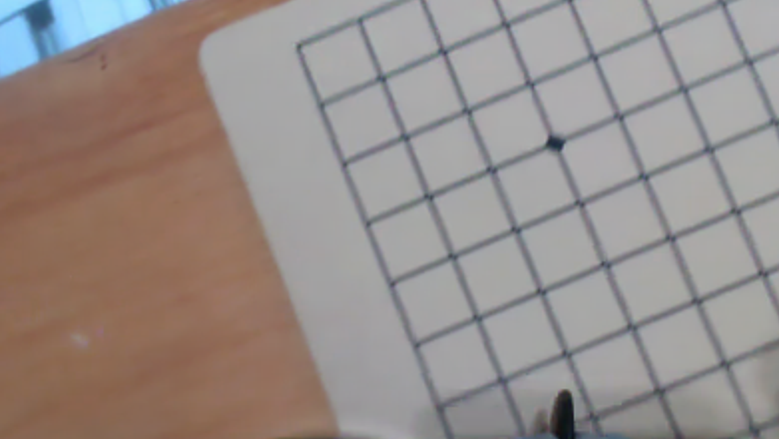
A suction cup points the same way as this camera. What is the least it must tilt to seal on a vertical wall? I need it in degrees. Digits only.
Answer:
81
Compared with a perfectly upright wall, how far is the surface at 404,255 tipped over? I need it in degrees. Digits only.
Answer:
89
